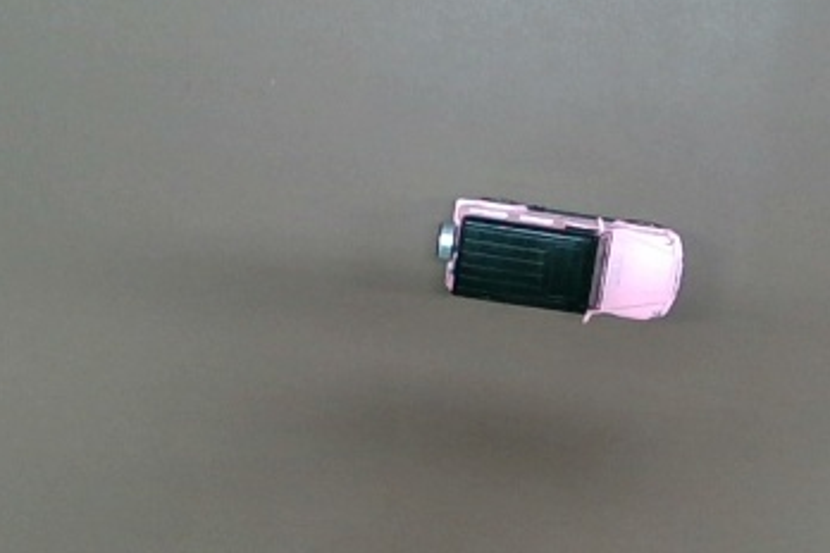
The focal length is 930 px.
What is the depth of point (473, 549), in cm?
54.0
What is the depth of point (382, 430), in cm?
53.0
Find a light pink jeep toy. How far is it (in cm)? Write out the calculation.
Location: (513, 253)
Edges: (437, 243), (677, 280)
Span in pixels = sqrt((677 - 437)**2 + (280 - 243)**2) = 243 px
Real span ~ 12.9 cm
Depth = focal length * real span / span in pixels = 930 * 12.9 / 243 = 49.4 cm
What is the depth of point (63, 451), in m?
0.534
